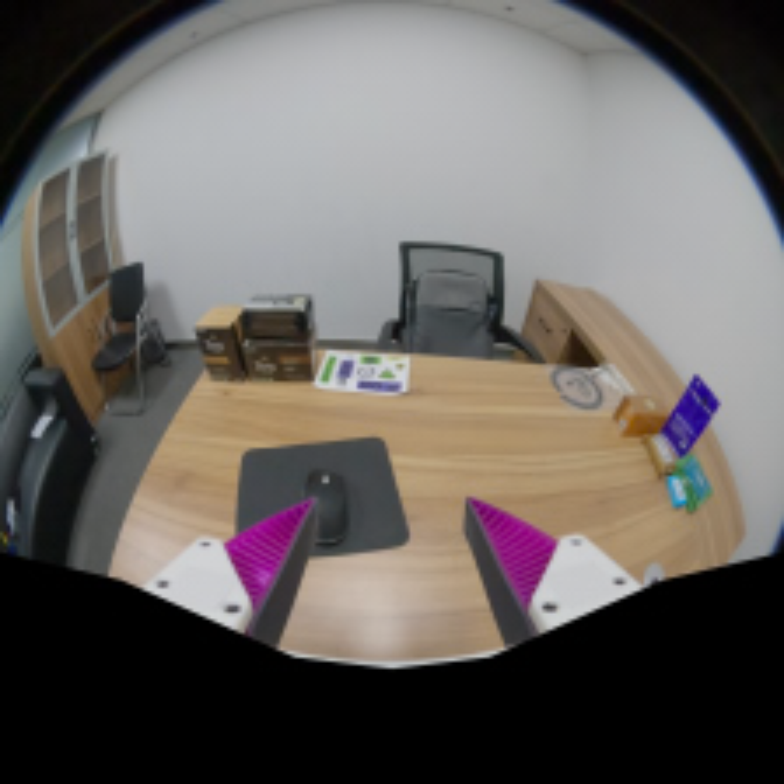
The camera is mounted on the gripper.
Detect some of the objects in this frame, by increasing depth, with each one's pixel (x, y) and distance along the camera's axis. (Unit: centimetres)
- black computer mouse: [327, 488]; 43.0 cm
- dark gray mouse pad: [274, 481]; 45.3 cm
- orange box: [635, 414]; 52.2 cm
- brown cardboard box: [218, 334]; 54.2 cm
- brown cardboard box: [264, 358]; 59.4 cm
- white sticker sheet: [341, 369]; 68.8 cm
- black chair: [418, 257]; 108.9 cm
- wooden side cabinet: [551, 330]; 120.1 cm

